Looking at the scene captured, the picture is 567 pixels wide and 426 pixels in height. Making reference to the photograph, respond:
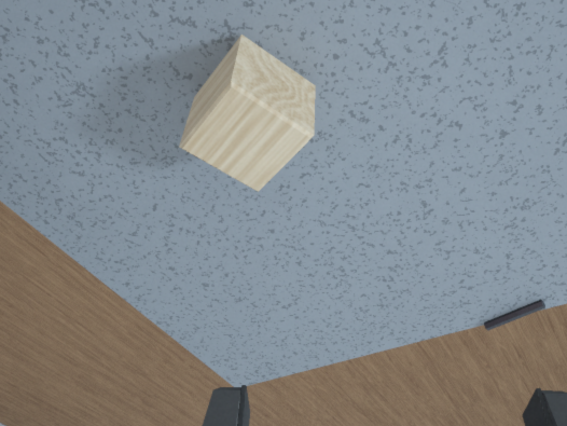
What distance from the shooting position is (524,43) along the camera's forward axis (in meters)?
0.229

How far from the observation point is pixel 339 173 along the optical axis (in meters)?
0.285

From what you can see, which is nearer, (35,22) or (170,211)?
(35,22)

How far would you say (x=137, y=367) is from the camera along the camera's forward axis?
204.2 cm

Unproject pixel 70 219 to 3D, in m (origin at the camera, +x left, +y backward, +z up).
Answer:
(0.122, -0.320, -0.004)

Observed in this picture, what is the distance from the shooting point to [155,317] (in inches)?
15.18

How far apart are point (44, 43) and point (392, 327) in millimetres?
273

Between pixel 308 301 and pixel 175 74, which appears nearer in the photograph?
pixel 175 74

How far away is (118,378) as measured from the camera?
2.106m

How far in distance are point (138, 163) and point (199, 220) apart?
49 millimetres

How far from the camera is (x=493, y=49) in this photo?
0.231 meters

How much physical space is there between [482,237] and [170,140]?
18.1 centimetres

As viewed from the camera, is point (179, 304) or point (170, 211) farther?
point (179, 304)

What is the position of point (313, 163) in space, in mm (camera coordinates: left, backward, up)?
(-15, -281, 25)

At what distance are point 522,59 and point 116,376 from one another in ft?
6.937

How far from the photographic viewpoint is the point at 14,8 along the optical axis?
0.231 metres

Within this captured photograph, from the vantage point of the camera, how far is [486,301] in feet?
1.161
